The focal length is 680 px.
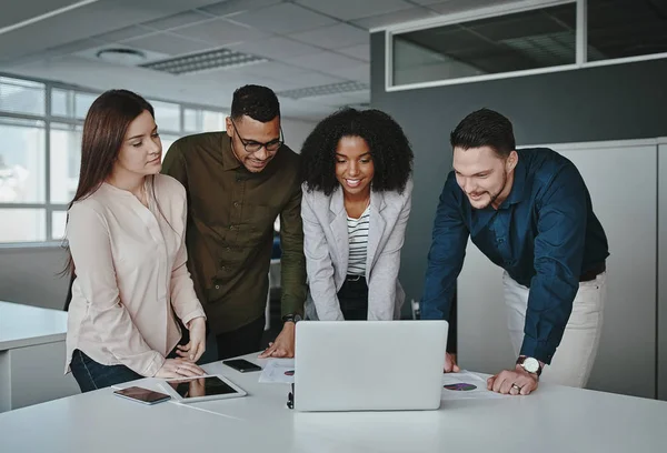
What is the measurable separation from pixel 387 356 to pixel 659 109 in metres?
3.94

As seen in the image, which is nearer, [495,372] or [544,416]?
[544,416]

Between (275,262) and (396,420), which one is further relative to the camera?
(275,262)

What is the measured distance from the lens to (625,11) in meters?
4.77

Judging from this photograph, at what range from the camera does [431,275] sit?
88.2 inches

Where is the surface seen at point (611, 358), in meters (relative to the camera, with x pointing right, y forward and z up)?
(1.59, 3.88, -0.75)

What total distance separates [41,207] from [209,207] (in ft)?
23.8

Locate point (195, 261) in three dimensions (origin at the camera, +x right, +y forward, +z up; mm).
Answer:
(-496, 2424, -125)

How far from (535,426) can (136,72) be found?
732 cm

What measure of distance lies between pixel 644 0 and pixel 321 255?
3565mm

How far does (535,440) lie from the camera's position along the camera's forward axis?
56.0 inches

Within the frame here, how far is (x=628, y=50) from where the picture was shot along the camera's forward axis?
15.7 ft

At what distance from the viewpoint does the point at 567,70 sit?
5.07m

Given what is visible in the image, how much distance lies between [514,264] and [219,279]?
1.04 meters

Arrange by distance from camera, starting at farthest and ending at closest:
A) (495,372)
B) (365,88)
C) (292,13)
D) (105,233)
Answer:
(365,88)
(292,13)
(495,372)
(105,233)

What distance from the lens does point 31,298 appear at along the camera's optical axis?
6.61 metres

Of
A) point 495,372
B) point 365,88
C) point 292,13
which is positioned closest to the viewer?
point 495,372

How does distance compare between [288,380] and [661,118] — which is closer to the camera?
[288,380]

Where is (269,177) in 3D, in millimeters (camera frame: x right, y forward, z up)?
(-234, 2477, 181)

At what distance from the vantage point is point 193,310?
2143 millimetres

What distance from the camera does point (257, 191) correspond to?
2.44 m

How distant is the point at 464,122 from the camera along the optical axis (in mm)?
2018

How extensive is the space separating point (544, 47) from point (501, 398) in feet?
13.4
